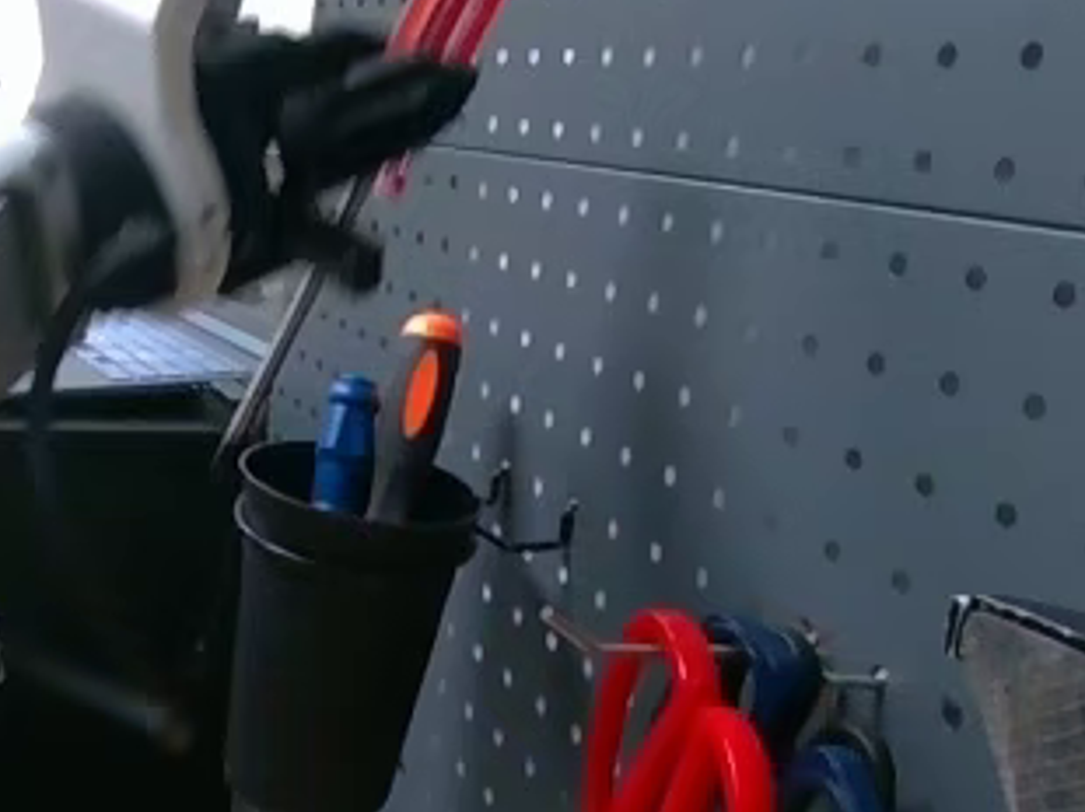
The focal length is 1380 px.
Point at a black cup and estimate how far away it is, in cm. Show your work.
Location: (344, 593)
Endpoints: (241, 624), (428, 650)
Size in the image = sqrt((428 - 241)^2 + (650 - 624)^2) = 189 px
Real size ≈ 6.8 cm
Depth = focal length * real size / size in the image = 1380 * 6.8 / 189 = 49.7 cm
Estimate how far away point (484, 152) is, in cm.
51.7
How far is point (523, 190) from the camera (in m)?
0.489
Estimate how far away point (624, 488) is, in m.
0.426
